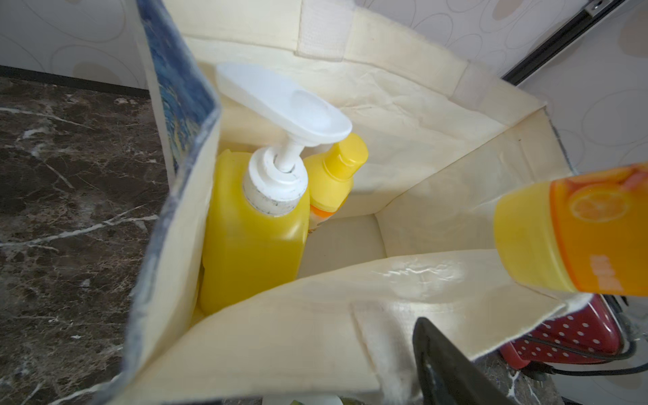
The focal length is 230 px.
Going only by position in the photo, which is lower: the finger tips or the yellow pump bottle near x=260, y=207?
The finger tips

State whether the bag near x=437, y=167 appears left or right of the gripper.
Right

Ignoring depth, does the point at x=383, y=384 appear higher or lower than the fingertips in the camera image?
Lower

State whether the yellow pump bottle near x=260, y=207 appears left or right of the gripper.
Left

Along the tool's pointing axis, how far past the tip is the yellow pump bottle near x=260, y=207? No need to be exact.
49 millimetres

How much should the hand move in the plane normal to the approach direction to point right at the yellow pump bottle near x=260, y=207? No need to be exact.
Left by 34 millimetres, up by 28 millimetres

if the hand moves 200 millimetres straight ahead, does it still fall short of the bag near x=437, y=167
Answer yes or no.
Yes

